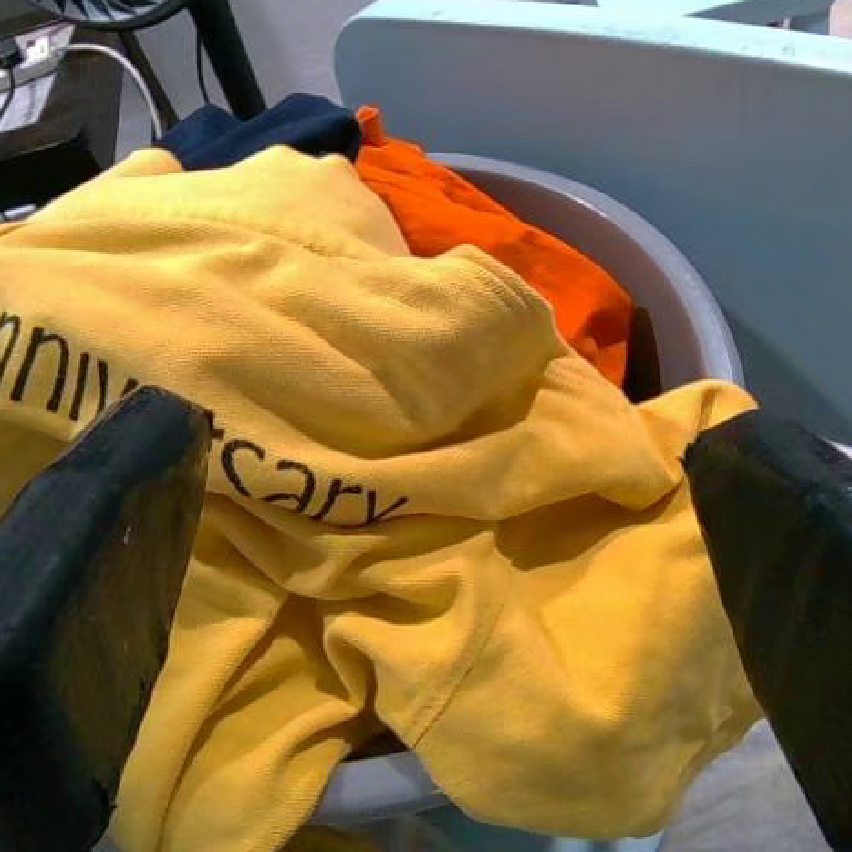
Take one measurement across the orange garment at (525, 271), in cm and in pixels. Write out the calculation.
Real span ≈ 15.2 cm
Edge pixels: (359, 155), (626, 343)
Span in pixels = √((626 - 359)² + (343 - 155)²) = 327 px
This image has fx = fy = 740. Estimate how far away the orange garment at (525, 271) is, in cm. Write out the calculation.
Distance = focal length × real span / span in pixels = 740 × 15.2 / 327 = 34.4 cm
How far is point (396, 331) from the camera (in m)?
0.219
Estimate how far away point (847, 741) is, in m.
0.072
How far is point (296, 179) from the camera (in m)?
0.259
